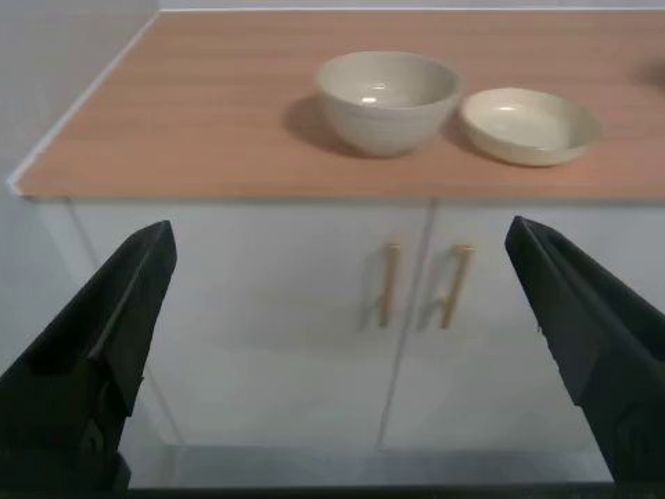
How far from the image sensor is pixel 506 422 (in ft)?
2.369

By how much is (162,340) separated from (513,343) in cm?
43.8

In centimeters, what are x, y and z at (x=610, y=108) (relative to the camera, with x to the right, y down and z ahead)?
(30.5, -15.5, 50.6)

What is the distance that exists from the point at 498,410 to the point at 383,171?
18.78 inches

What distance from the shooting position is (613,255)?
1.532 ft

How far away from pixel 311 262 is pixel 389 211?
0.098 m

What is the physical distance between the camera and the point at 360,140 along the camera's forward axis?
1.332ft

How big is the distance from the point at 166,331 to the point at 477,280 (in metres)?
0.364

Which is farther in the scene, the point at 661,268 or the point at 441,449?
the point at 441,449

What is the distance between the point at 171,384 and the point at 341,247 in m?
0.350

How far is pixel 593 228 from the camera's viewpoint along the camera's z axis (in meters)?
0.439

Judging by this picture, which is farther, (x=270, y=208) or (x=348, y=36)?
(x=348, y=36)

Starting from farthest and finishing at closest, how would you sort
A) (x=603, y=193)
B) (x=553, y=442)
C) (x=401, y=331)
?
(x=553, y=442)
(x=401, y=331)
(x=603, y=193)

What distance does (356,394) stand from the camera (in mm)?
651

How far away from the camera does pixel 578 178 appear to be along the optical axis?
1.308 ft

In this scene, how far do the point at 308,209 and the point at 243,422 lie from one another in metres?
0.438

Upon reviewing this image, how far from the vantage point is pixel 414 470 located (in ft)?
2.872

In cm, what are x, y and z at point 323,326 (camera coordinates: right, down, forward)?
(-1.1, 9.1, 53.3)

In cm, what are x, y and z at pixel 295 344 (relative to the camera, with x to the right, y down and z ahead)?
(-4.6, 11.7, 55.6)

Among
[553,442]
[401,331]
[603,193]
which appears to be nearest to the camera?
[603,193]

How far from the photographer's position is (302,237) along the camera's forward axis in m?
0.435

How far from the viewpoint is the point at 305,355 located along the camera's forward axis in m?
0.574
